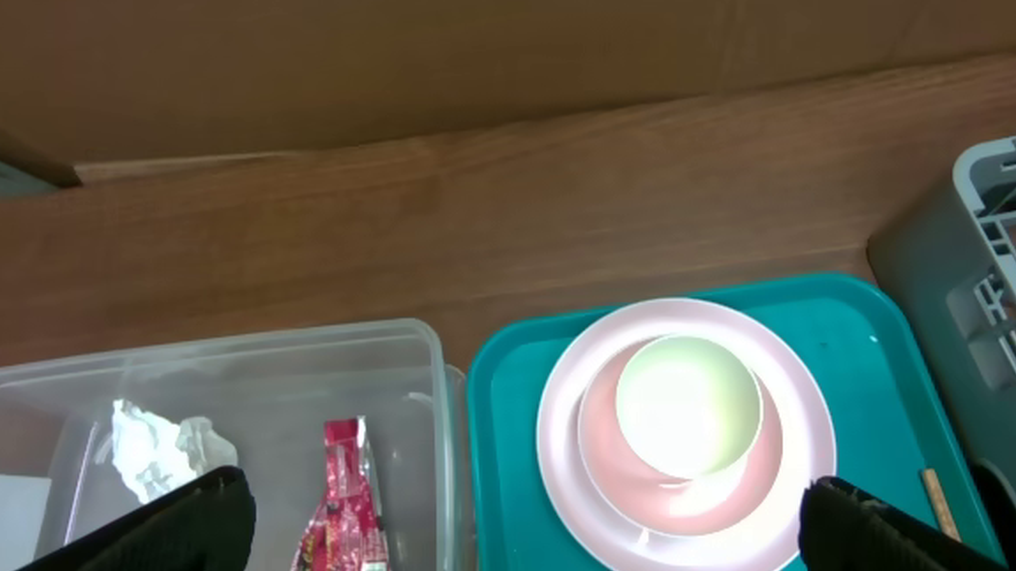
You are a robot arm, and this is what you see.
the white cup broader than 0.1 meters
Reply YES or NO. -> NO.
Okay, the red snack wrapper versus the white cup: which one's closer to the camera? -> white cup
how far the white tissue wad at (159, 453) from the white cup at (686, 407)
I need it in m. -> 0.326
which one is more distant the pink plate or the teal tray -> teal tray
